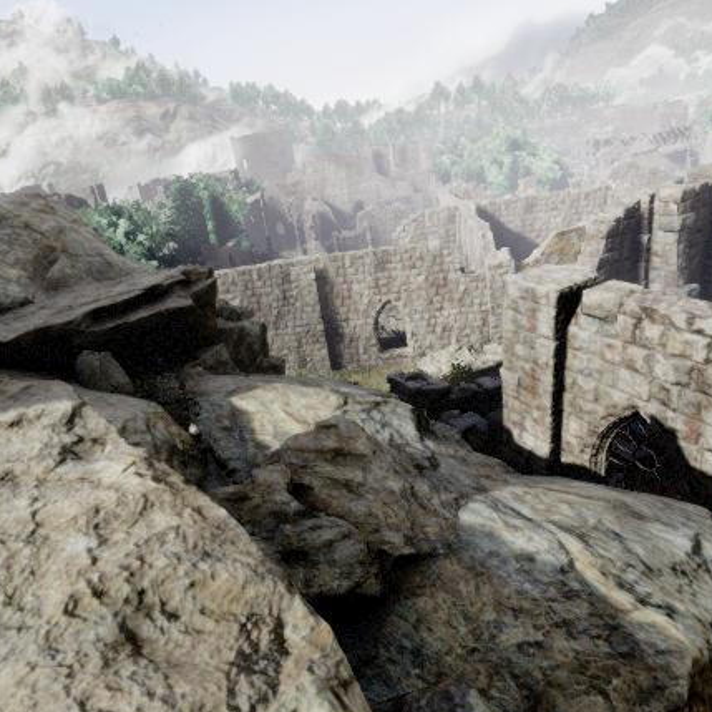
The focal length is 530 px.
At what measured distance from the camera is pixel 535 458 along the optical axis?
39.7 ft

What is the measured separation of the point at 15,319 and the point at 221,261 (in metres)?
35.7

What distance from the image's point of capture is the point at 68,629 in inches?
85.8

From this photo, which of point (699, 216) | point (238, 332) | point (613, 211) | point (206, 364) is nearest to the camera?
point (206, 364)

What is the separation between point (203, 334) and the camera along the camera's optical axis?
12052 mm

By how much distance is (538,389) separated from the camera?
1138cm

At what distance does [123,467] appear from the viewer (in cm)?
332

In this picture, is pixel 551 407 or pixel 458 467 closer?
pixel 458 467

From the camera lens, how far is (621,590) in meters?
4.69

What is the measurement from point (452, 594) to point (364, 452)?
1.62m

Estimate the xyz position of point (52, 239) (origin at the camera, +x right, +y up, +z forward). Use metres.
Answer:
(-7.02, 2.68, 11.49)

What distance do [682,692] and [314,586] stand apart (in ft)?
8.49

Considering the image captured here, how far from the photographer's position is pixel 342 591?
4.43 meters

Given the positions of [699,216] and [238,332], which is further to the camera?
[699,216]

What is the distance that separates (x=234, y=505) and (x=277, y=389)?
3949mm

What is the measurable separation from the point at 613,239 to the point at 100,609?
19.8 m

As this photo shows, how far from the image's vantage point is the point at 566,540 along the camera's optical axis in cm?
518

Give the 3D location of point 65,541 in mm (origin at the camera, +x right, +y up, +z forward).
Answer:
(-1502, -954, 2644)

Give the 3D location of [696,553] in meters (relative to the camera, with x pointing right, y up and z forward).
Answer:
(3.08, -1.80, 5.30)

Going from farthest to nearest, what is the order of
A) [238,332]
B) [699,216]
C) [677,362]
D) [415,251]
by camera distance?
[415,251]
[699,216]
[238,332]
[677,362]

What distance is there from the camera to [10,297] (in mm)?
9015

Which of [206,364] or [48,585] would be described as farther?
[206,364]

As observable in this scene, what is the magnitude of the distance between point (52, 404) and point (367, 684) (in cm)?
317
